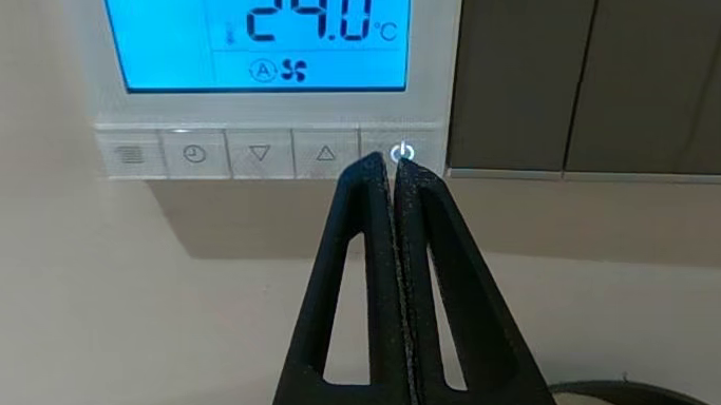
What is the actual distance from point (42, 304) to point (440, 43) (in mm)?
164

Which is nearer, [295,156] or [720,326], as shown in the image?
[295,156]

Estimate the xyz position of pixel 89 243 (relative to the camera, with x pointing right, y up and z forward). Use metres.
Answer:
(-0.085, -0.013, 0.212)

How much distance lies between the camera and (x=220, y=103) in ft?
0.53

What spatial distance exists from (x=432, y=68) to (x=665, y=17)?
0.168ft

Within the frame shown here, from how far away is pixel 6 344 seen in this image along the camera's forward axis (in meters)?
0.24

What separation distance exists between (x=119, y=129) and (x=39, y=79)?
0.100ft

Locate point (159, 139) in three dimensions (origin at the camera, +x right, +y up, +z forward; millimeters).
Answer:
(-50, 16, 168)

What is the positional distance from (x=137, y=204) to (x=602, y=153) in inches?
5.13

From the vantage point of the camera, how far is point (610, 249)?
0.21 meters

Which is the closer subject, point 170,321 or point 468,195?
point 468,195

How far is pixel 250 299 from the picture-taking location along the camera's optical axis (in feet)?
0.75

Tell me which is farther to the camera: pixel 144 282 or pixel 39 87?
pixel 144 282

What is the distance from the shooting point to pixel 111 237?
0.21 m

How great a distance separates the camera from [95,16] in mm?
148

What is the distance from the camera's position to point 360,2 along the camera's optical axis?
0.481ft

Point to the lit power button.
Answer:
[403, 153]

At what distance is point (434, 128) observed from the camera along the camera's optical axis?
0.17 m
